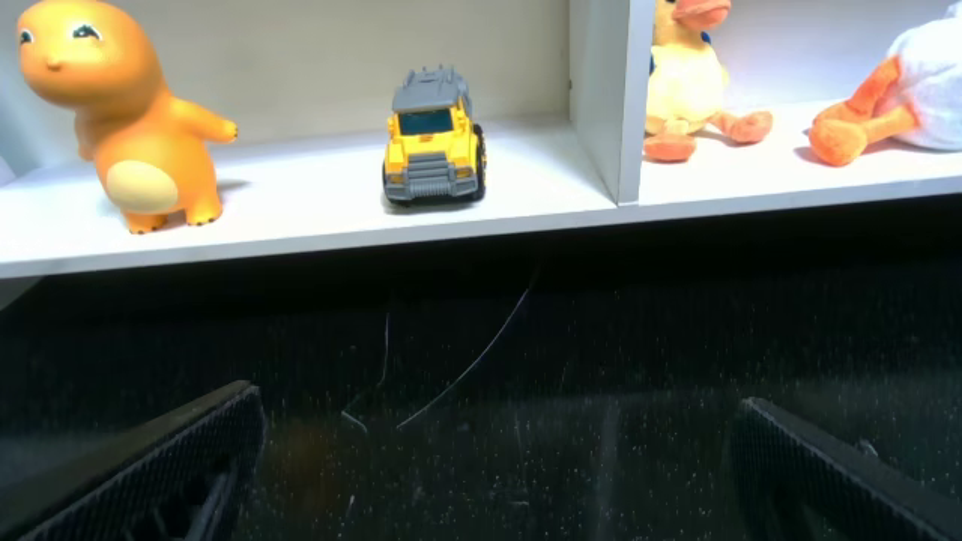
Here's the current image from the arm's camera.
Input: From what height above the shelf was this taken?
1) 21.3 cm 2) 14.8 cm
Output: 2
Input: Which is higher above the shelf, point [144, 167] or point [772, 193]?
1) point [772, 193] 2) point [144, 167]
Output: 2
